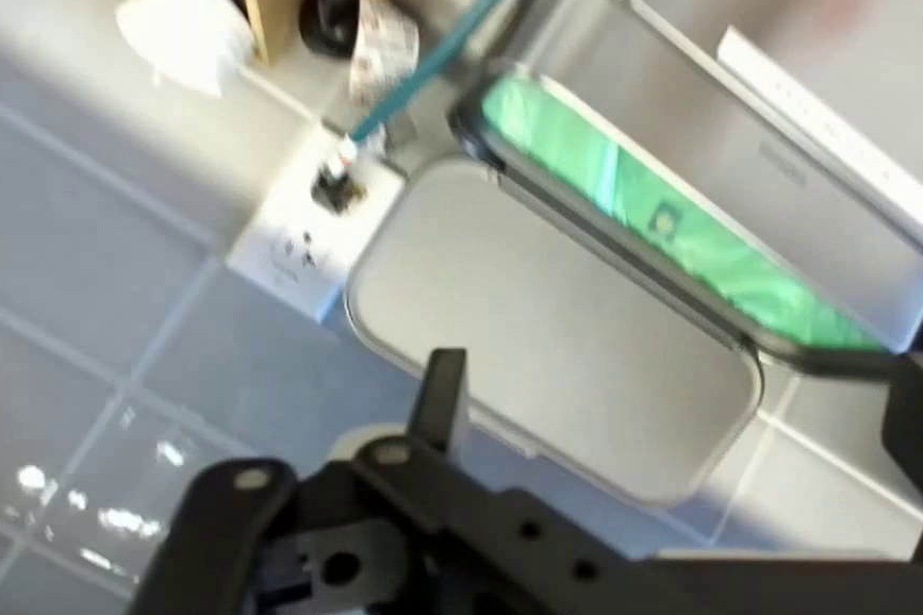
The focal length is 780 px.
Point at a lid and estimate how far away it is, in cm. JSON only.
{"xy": [555, 327], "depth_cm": 57.1}
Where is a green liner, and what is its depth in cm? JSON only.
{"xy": [681, 219], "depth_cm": 32.7}
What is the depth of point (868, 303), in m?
0.335
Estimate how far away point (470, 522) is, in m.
0.092
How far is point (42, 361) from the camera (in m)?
0.487
